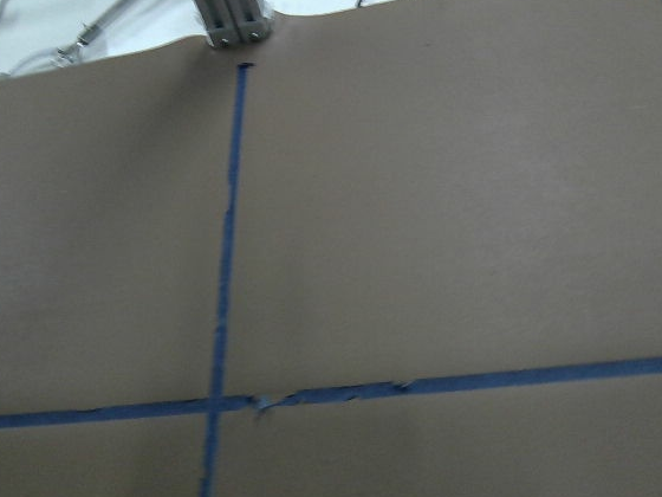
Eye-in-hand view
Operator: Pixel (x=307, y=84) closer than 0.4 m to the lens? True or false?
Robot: false
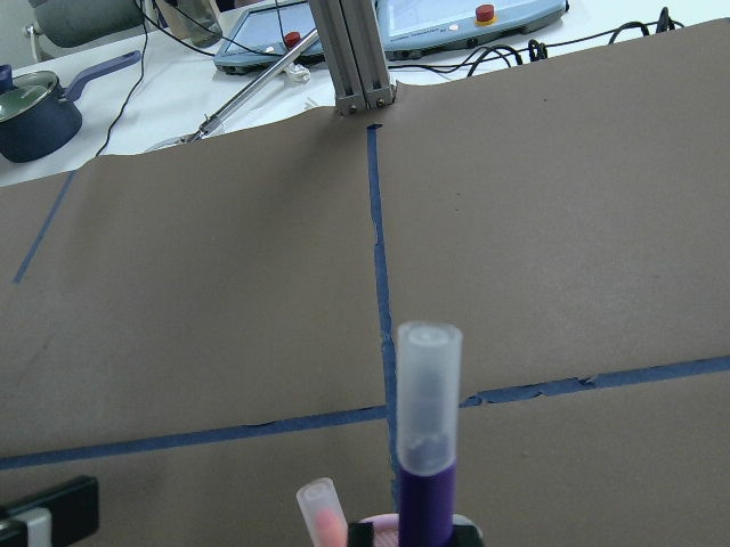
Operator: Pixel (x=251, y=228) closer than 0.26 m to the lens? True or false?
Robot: false
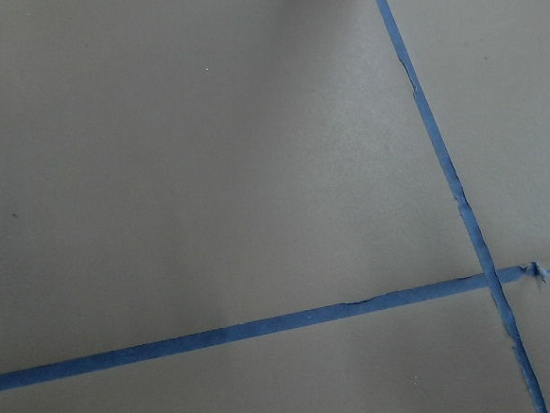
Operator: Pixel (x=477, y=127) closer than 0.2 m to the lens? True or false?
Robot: false
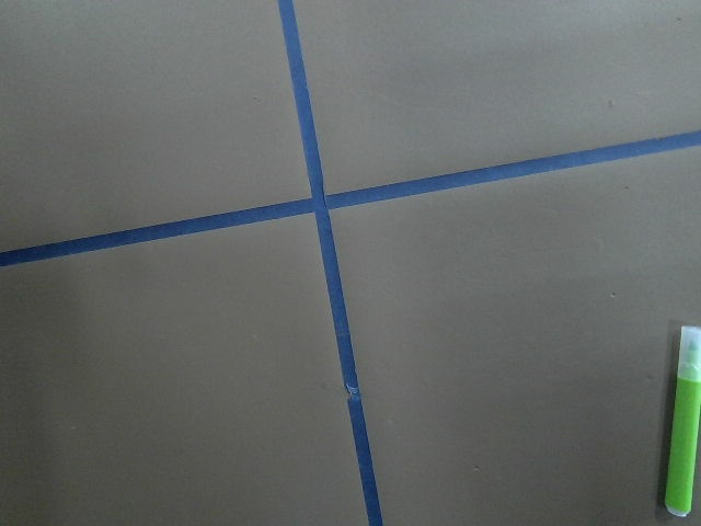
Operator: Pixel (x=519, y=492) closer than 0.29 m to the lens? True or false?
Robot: false
